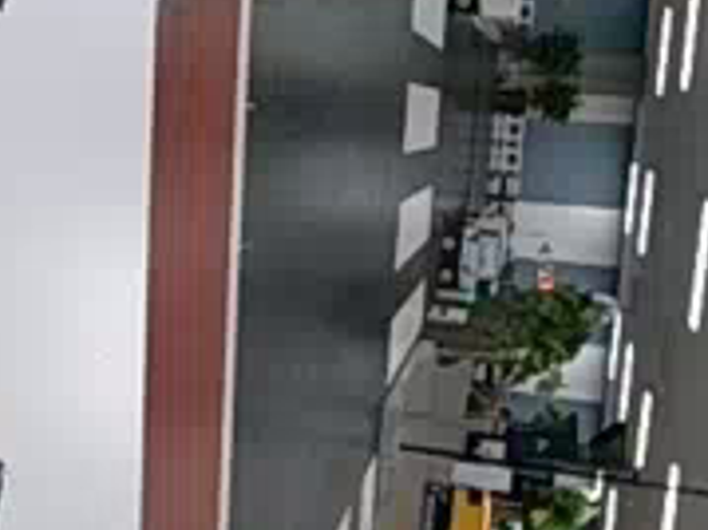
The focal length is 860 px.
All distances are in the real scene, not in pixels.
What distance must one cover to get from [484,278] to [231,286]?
22.252ft

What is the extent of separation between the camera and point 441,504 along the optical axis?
10.040 meters

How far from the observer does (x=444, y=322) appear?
29.517 feet

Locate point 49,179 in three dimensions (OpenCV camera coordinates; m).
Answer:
(-0.151, -0.042, 0.421)

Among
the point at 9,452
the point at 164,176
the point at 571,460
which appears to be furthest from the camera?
the point at 571,460

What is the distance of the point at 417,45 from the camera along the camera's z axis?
681.2cm

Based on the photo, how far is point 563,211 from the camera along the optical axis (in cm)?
1231.0

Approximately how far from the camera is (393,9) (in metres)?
5.718

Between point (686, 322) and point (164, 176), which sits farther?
point (686, 322)

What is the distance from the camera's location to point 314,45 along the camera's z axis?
3990mm

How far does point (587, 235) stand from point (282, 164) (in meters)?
9.273

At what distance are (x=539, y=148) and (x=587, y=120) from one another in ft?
2.498

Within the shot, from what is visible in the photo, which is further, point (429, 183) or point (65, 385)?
point (429, 183)

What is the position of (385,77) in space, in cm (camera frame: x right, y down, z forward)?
(21.4, -127.5, 576.4)

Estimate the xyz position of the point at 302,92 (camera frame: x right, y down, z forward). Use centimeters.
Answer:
(-23.4, -78.7, 388.8)

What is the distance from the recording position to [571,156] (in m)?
12.214

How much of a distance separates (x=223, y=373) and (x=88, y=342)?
2.856 meters

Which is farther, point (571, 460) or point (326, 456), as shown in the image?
point (571, 460)

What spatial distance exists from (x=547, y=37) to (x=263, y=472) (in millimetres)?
9788

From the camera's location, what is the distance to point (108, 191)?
1.568ft

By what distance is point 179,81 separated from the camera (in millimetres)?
2614

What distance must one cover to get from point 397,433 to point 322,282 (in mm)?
3038

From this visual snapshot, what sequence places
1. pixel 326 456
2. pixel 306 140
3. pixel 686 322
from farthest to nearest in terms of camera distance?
pixel 686 322, pixel 326 456, pixel 306 140
